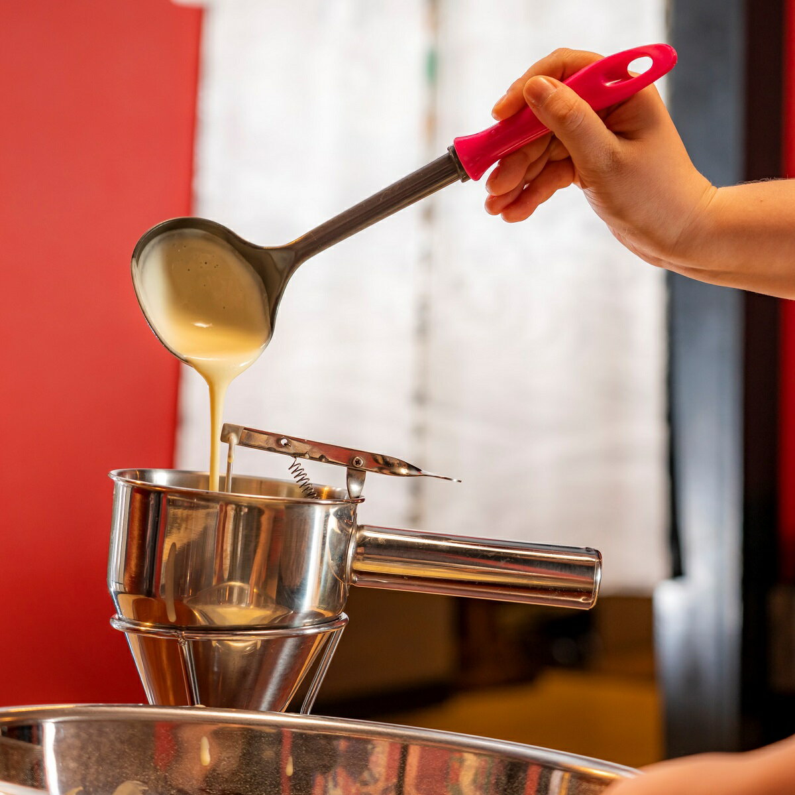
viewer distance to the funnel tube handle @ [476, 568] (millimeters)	690
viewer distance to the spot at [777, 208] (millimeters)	884
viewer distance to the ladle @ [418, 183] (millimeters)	735
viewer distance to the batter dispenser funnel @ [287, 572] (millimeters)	664
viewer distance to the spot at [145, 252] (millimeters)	792
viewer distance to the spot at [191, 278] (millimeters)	799
